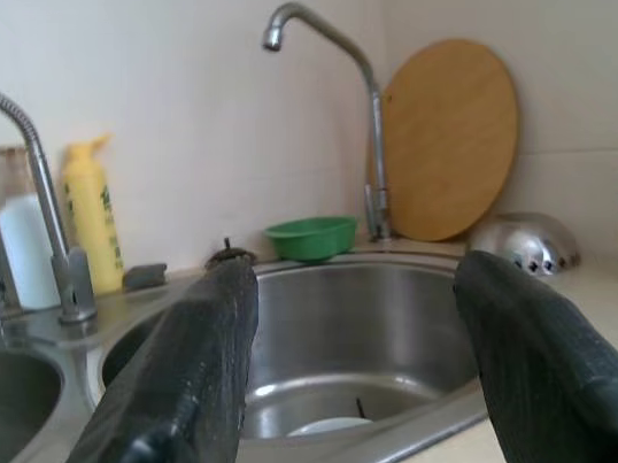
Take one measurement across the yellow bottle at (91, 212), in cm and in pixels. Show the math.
Physical span ≈ 18.7 cm
Endpoints: (84, 143), (101, 293)
Apparent span = √((101 - 84)² + (293 - 143)²) = 151 px
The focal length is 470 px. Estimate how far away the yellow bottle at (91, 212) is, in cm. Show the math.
Depth = focal length × physical span / apparent span = 470 × 18.7 / 151 = 58.2 cm
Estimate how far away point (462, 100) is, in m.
0.634
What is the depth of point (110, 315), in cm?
51.9
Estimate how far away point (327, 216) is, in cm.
77.6
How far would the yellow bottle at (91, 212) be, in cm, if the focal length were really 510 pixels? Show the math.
Depth = focal length × physical span / apparent span = 510 × 18.7 / 151 = 63.2 cm
